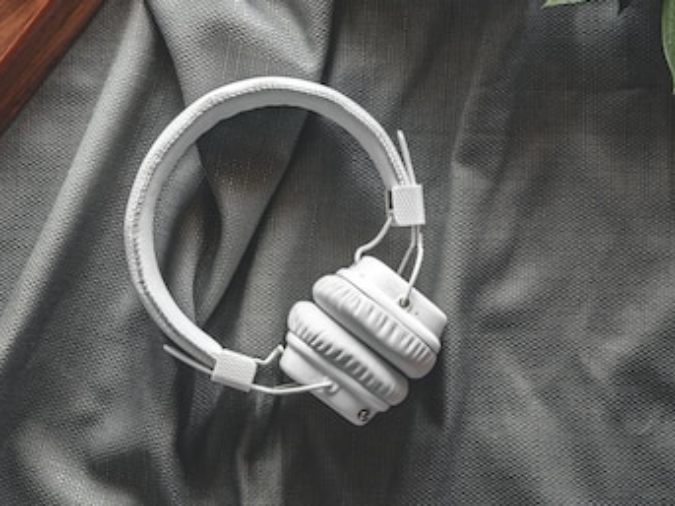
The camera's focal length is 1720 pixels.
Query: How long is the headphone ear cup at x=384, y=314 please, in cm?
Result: 6.6 centimeters
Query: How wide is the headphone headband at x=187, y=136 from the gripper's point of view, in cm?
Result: 14.5 centimeters
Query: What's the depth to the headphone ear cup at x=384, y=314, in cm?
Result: 83.5 centimeters
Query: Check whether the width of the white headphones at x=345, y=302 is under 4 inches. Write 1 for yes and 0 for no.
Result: 0
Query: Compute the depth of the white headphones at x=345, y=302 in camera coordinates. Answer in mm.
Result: 834 millimeters
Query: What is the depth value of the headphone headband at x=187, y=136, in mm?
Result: 868 millimeters
